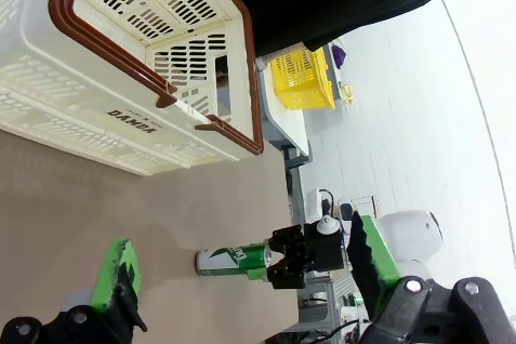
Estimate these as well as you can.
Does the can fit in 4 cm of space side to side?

No.

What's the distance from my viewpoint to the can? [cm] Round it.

69

